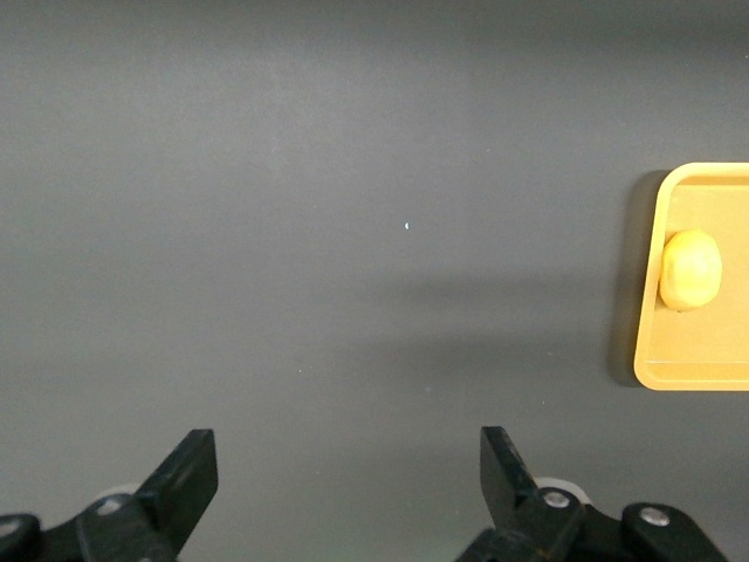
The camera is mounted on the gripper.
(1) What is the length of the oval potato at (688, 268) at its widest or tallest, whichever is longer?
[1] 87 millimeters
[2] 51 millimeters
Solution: [1] 87 millimeters
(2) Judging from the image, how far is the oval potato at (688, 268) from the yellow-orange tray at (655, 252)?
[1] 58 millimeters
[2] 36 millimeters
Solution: [2] 36 millimeters
